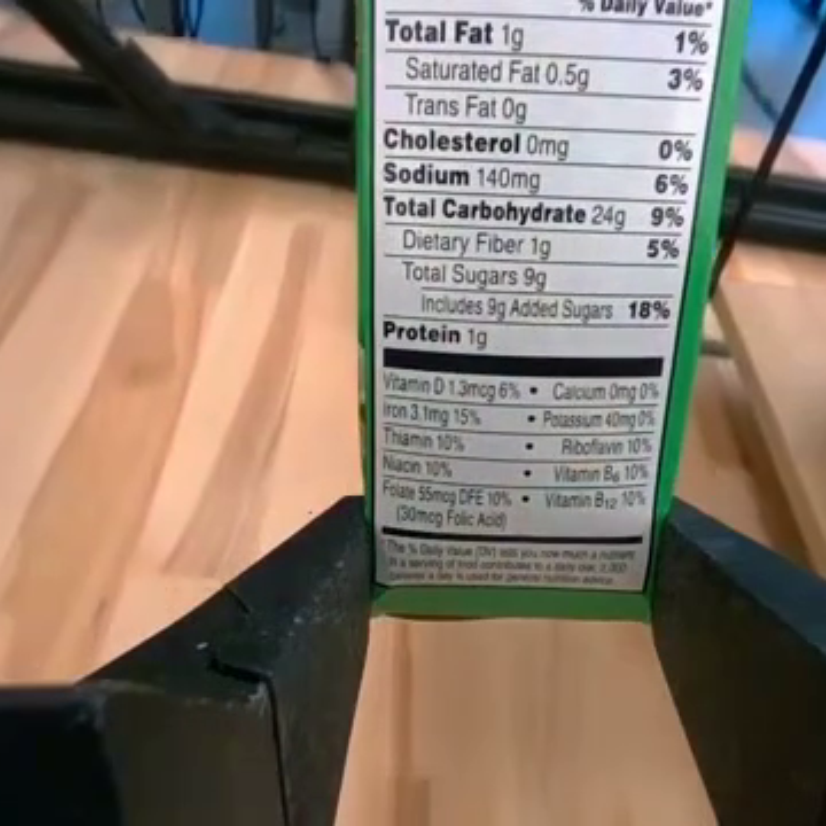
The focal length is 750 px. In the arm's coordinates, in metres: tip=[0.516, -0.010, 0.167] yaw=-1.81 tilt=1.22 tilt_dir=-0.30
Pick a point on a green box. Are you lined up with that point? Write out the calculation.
Green box: pixel (547, 104)
Spot straight below the gripper: (527, 532)
Offset right in the image ≈ -0.009 m, ignoring height (the point only appears right of the landing spot because of the viewpoint)
Offset up in the image ≈ 0.011 m
Image right, in the arm's axes = (cos(yaw), sin(yaw)) = (cos(-1.81), sin(-1.81)) = (-0.237, -0.972)
Image up, in the arm's axes = (-sin(yaw), cos(yaw)) = (0.972, -0.237)
Move = offset right × image right + offset up × image up = -0.009 × (-0.237, -0.972) + 0.011 × (0.972, -0.237) = (0.013, 0.006) m
Target = tip + move = (0.516, -0.010) + (0.013, 0.006) = (0.529, -0.004) m
Length of the move = √(0.013² + 0.006²) = 0.014 m
Lined up (within 0.02 m)? 0.014 < 0.02, so yes
